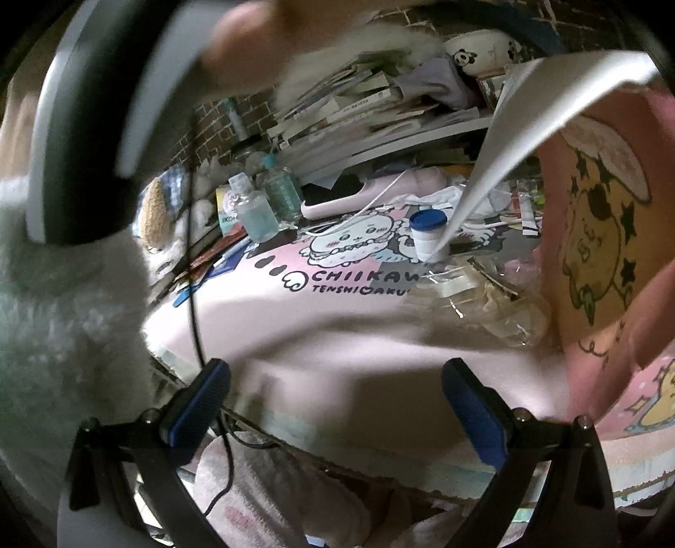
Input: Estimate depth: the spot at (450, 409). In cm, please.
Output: 10.7
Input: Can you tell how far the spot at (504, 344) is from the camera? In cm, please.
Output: 12.0
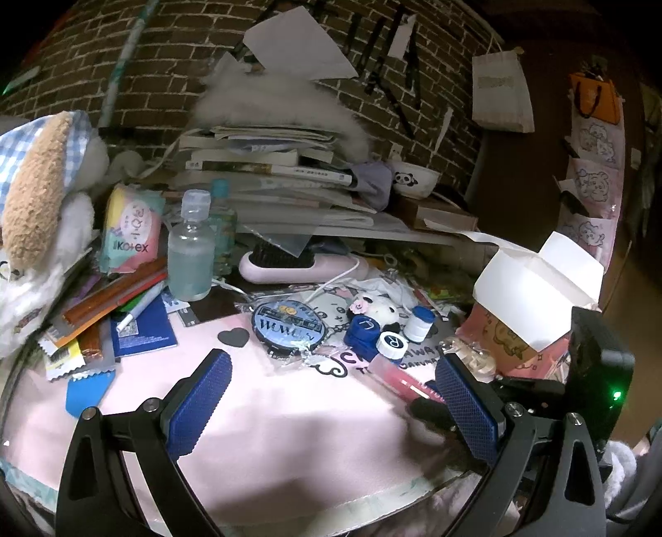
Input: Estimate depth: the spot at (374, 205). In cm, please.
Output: 45.0
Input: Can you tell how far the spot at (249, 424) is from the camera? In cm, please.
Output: 14.3
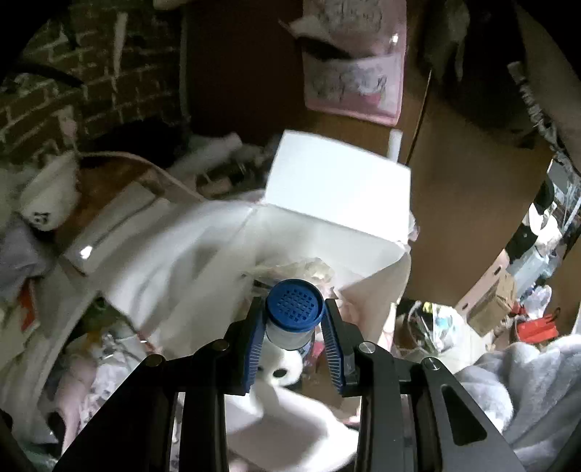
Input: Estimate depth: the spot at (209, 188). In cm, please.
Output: 33.2
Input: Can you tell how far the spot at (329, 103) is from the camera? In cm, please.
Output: 36.4
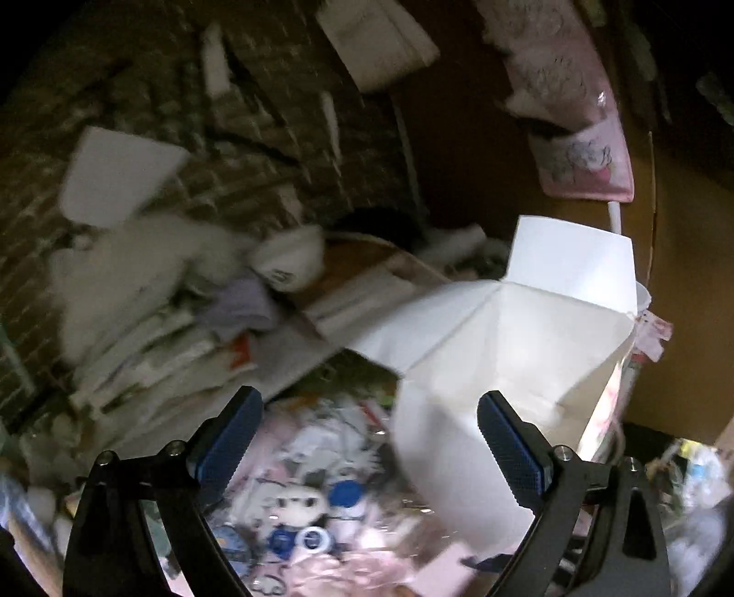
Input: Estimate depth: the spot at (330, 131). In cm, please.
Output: 60.0
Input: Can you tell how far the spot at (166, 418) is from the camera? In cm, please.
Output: 27.4
